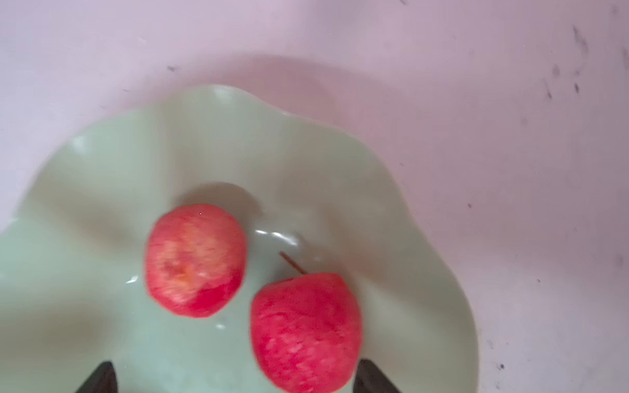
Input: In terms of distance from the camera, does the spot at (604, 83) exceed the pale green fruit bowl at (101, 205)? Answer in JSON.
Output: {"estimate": true}
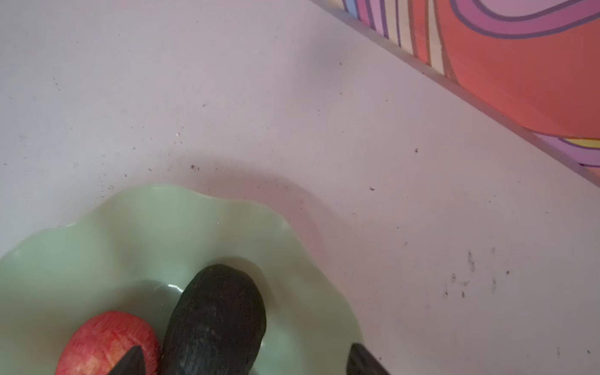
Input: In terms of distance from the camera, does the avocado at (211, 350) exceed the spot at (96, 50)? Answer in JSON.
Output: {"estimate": false}
